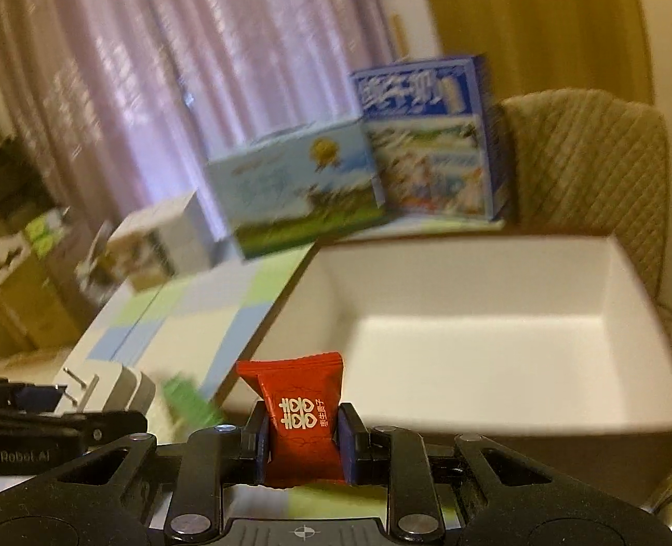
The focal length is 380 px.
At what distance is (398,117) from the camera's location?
2.027 ft

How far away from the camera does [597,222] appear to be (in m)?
0.68

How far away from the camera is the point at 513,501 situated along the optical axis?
0.06m

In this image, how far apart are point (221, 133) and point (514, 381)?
1519mm

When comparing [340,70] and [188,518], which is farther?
[340,70]

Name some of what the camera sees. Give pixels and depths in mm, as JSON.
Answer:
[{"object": "floor", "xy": [19, 361], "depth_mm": 1182}, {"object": "adapter", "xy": [118, 388], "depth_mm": 192}, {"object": "red wrapped candy", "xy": [300, 412], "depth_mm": 129}, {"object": "green packet", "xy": [191, 401], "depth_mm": 359}]

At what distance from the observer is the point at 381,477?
90 millimetres

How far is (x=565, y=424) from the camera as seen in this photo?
29.2 centimetres

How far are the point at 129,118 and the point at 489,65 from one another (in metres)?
1.50

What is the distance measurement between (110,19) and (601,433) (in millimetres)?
1941

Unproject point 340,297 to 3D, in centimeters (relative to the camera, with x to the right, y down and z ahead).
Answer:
(0.6, 3.1, 48.7)

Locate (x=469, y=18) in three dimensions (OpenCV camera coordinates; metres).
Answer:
(0.253, -0.474, 0.577)

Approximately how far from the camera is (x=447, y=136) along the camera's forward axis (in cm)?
58.7

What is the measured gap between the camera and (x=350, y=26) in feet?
4.12

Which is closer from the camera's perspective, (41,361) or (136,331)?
(136,331)

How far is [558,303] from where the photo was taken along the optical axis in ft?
1.29

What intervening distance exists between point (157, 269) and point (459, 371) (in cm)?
59.4
